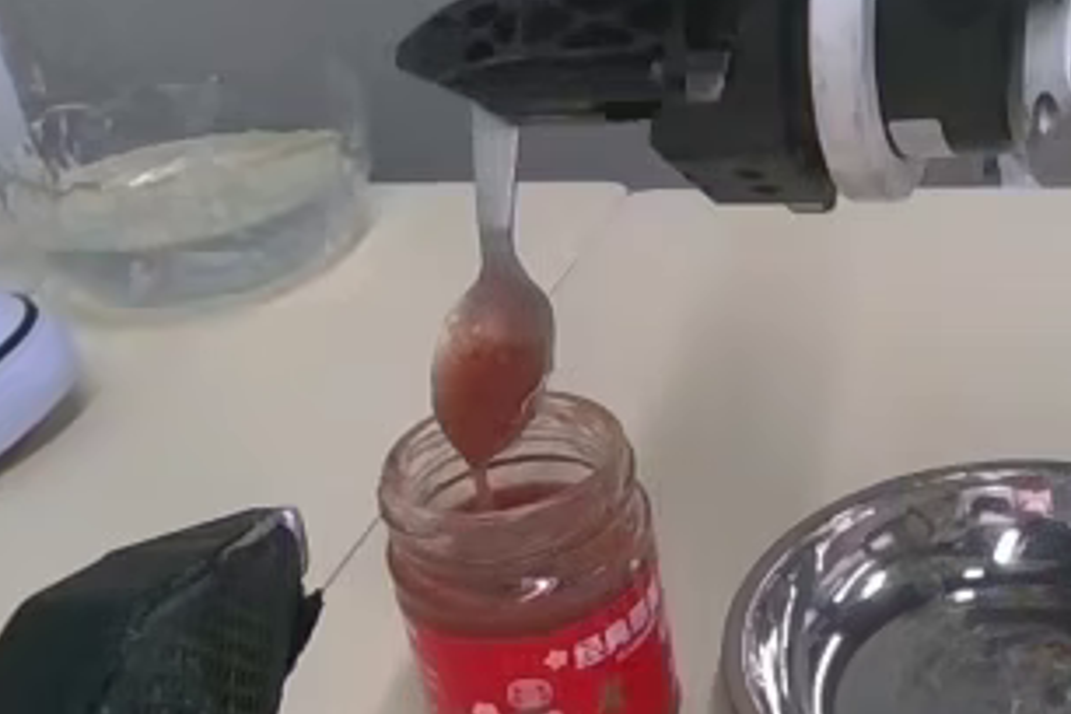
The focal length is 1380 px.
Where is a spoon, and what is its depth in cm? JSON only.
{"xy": [488, 376], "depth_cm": 27.7}
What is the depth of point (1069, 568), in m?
0.337
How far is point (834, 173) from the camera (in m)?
0.251
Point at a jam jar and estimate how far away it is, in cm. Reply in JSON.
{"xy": [526, 575], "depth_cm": 27.4}
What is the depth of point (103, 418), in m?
0.505
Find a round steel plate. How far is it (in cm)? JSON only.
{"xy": [1006, 663], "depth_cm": 32.0}
